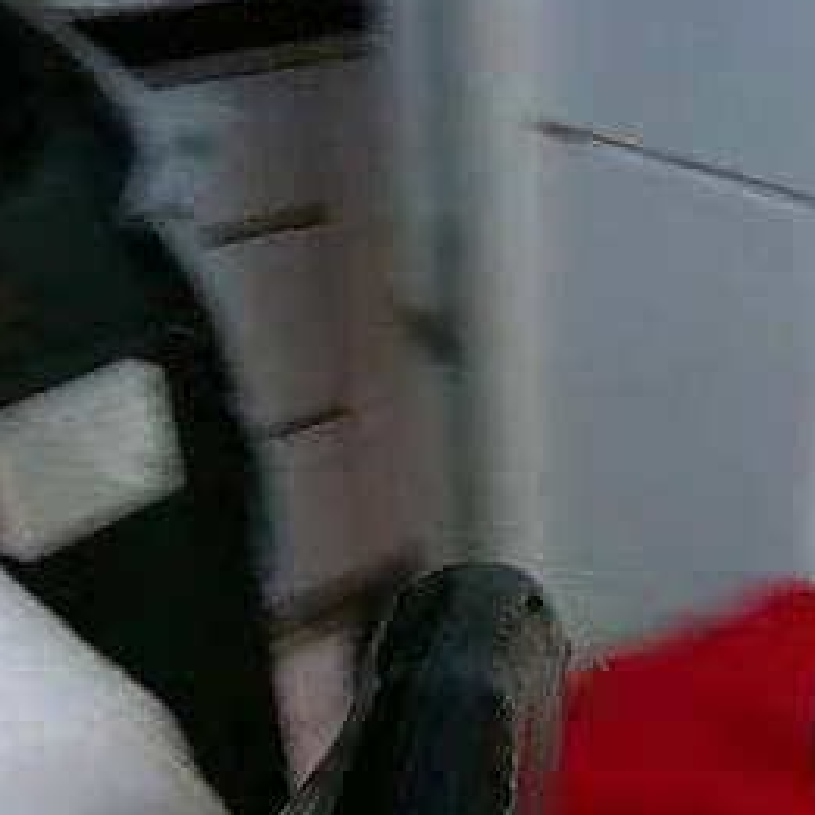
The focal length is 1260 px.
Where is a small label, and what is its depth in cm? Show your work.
Location: (76, 457)
Opposite edges: (50, 392), (105, 525)
Apparent size = sqrt((105 - 50)**2 + (525 - 392)**2) = 144 px
Actual size ~ 5.1 cm
Depth = focal length * actual size / apparent size = 1260 * 5.1 / 144 = 44.6 cm
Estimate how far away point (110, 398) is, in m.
0.433
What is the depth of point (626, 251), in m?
0.402
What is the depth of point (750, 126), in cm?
34.9
